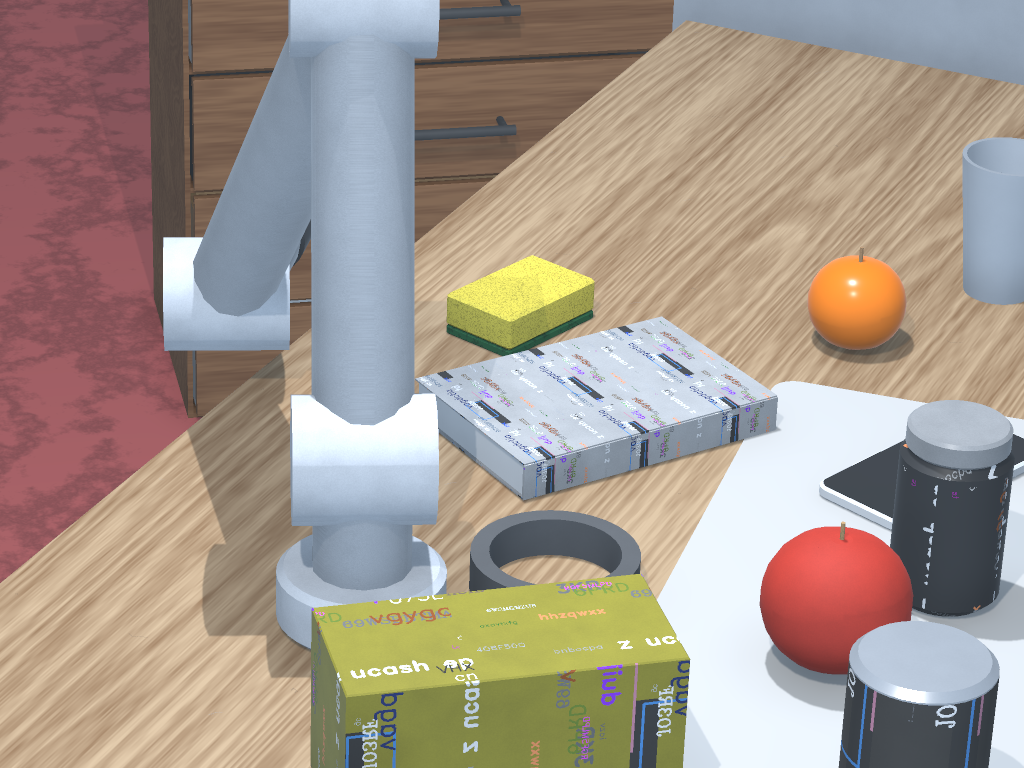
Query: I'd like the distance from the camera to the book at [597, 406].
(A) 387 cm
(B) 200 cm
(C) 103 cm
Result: B
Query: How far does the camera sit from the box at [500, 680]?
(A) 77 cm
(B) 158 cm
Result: B
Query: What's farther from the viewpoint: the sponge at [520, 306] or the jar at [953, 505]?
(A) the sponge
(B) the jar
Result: A
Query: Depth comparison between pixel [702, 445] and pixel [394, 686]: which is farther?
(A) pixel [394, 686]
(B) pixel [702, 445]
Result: B
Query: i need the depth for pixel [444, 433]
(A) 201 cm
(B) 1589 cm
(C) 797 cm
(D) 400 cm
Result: A
